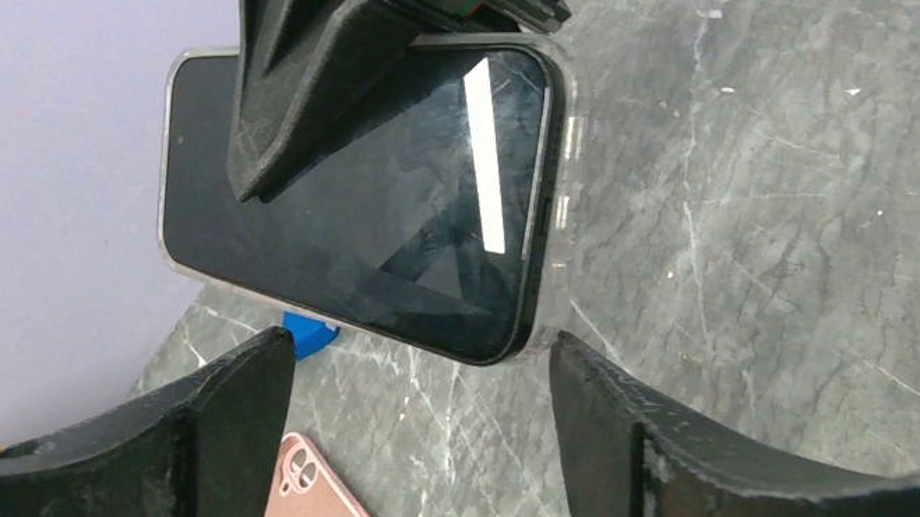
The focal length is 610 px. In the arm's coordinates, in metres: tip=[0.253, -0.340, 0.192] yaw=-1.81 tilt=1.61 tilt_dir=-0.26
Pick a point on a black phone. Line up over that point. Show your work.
Black phone: pixel (395, 242)
Spot straight below the gripper: (420, 337)
Offset right in the picture ≈ 0.003 m
Offset up in the picture ≈ 0.018 m
Picture right, in the arm's axes = (cos(yaw), sin(yaw)) = (cos(-1.81), sin(-1.81)) = (-0.237, -0.972)
Picture up, in the arm's axes = (-sin(yaw), cos(yaw)) = (0.972, -0.237)
Move = offset right * picture right + offset up * picture up = 0.003 * (-0.237, -0.972) + 0.018 * (0.972, -0.237) = (0.017, -0.007) m
Target = tip + move = (0.253, -0.340) + (0.017, -0.007) = (0.270, -0.347) m
Length of the move = sqrt(0.017^2 + (-0.007)^2) = 0.018 m
Lined up to begin with (within 0.02 m)? 0.018 < 0.02, so yes
